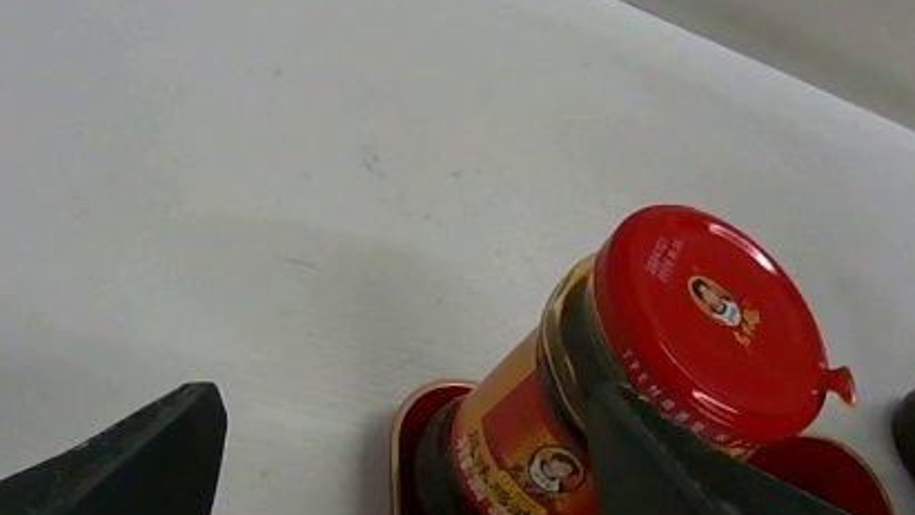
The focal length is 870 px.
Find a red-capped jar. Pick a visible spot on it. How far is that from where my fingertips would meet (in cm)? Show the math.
Where the fingertips would meet: pixel (401, 403), depth ≈ 14.9 cm
Red-capped jar: pixel (680, 311), depth ≈ 20.2 cm
Ahead = object depth - fingertip depth = 20.2 - 14.9 = 5.3 cm
Right of the fingertips ≈ 6.3 cm
Down from the fingertips ≈ -1.6 cm
Total distance = sqrt(ahead^2 + right^2 + down^2) = sqrt(5.3^2 + 6.3^2 + (-1.6)^2) = 8.4 cm
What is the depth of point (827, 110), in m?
0.61
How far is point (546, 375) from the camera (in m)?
0.23
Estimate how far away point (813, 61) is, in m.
0.63
